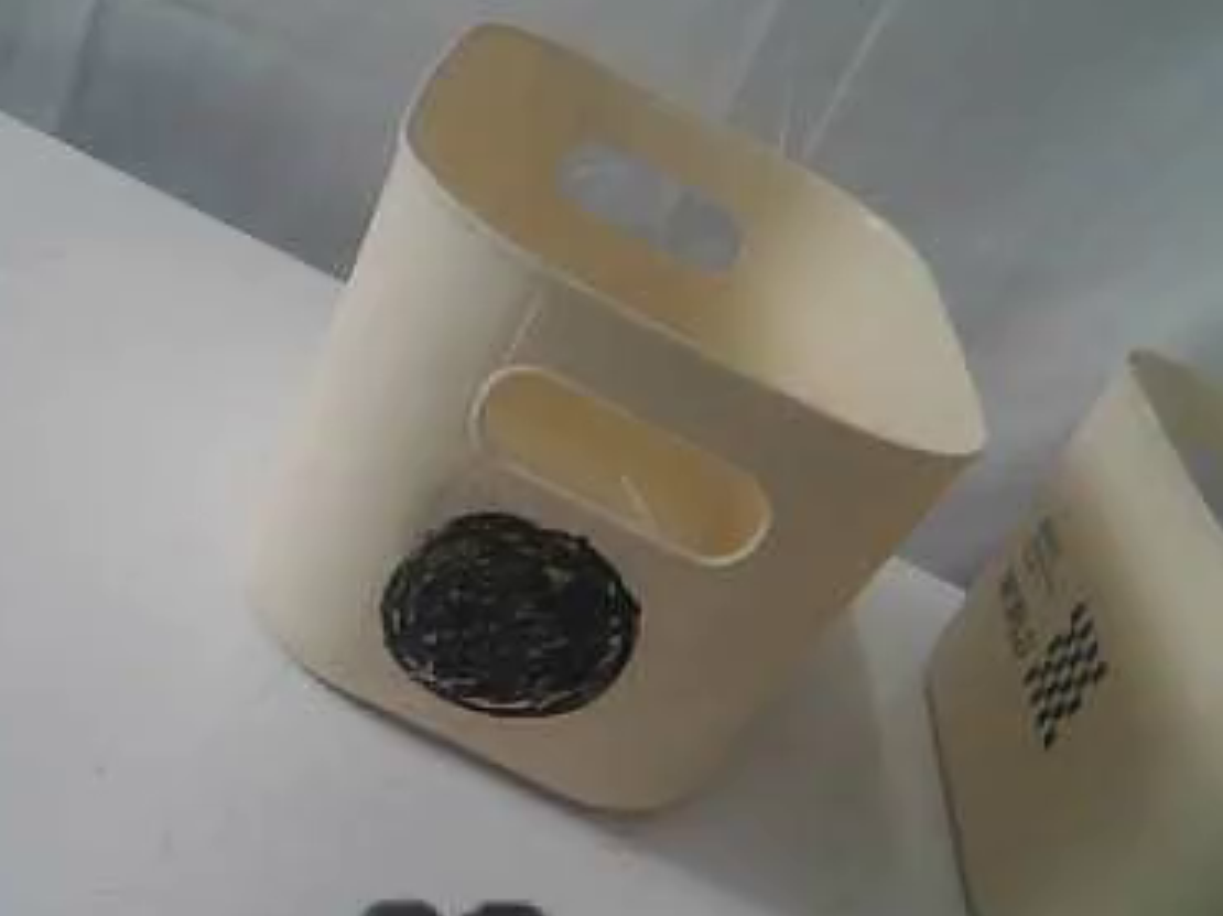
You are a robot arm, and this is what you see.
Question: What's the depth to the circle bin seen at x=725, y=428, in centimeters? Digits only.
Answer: 39.5

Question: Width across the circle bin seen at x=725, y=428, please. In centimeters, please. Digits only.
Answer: 15.7

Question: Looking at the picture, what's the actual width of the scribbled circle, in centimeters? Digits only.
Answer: 6.8

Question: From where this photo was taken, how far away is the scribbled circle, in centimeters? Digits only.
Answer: 43.6

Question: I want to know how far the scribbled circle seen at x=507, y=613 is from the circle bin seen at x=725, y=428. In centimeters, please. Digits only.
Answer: 8.0

